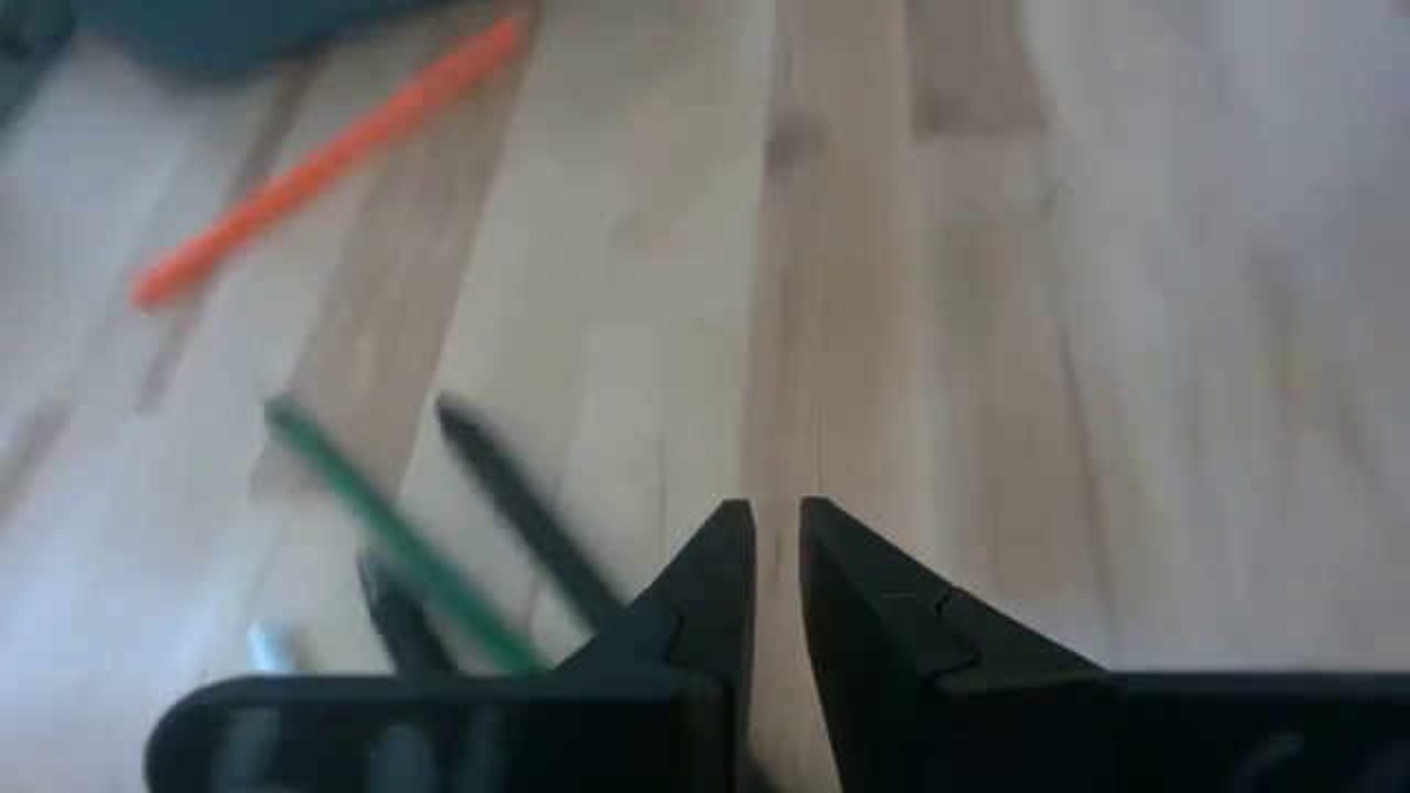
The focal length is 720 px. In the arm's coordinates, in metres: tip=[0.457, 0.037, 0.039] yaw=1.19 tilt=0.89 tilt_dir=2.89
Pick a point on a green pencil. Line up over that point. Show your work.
Green pencil: at (428, 573)
Where the gripper would land: (793, 606)
Offset right in the image: about -0.084 m
Offset up in the image: about 0.010 m
Image right, in the arm's axes = (cos(yaw), sin(yaw)) = (cos(1.19), sin(1.19)) = (0.372, 0.928)
Image up, in the arm's axes = (-sin(yaw), cos(yaw)) = (-0.928, 0.372)
Move = offset right * image right + offset up * image up = -0.084 * (0.372, 0.928) + 0.010 * (-0.928, 0.372) = (-0.041, -0.074) m
Goal = tip + move = (0.457, 0.037) + (-0.041, -0.074) = (0.416, -0.037) m
Length of the move = sqrt((-0.041)^2 + (-0.074)^2) = 0.085 m
Already lined up (within 0.02 m)? 0.085 >= 0.02, so no
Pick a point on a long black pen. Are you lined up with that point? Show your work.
Long black pen: at (481, 454)
Where the gripper would land: (793, 606)
Offset right in the image: about -0.074 m
Offset up in the image: about 0.037 m
Image right, in the arm's axes = (cos(yaw), sin(yaw)) = (cos(1.19), sin(1.19)) = (0.372, 0.928)
Image up, in the arm's axes = (-sin(yaw), cos(yaw)) = (-0.928, 0.372)
Move = offset right * image right + offset up * image up = -0.074 * (0.372, 0.928) + 0.037 * (-0.928, 0.372) = (-0.062, -0.055) m
Goal = tip + move = (0.457, 0.037) + (-0.062, -0.055) = (0.395, -0.018) m
Length of the move = sqrt((-0.062)^2 + (-0.055)^2) = 0.083 m
Lined up (within 0.02 m)? 0.083 >= 0.02, so no
